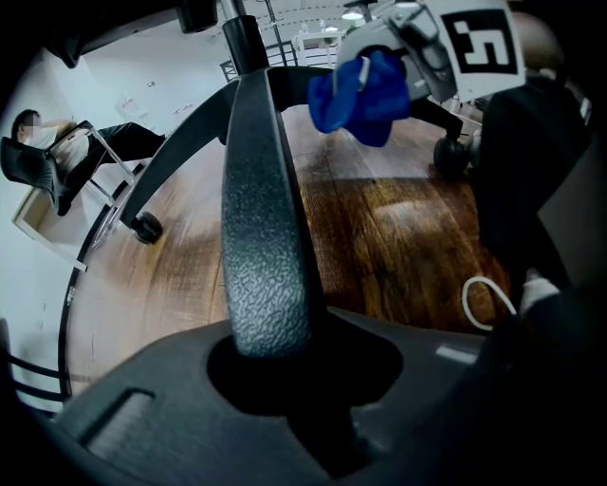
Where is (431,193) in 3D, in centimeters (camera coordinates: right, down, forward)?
(19.5, -7.2, 17.4)

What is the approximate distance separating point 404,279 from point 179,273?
0.303 meters

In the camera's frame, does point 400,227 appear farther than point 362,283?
Yes

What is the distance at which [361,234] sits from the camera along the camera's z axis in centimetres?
16.1

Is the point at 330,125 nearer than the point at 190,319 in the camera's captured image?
Yes

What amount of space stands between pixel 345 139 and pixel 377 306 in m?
0.342

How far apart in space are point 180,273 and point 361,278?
10.03 inches

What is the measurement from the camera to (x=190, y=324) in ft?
0.454

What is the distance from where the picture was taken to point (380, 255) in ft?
0.475

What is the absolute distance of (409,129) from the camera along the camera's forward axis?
0.960 feet

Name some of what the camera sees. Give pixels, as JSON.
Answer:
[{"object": "chair leg", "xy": [264, 219]}]

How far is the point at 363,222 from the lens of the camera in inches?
6.66

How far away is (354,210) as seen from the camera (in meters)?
0.181

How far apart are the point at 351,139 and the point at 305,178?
177 mm

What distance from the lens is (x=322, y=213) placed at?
18.8 cm

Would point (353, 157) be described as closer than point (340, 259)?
No

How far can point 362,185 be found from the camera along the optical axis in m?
0.201

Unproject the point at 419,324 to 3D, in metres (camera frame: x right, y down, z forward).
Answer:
(0.109, 0.081, 0.103)
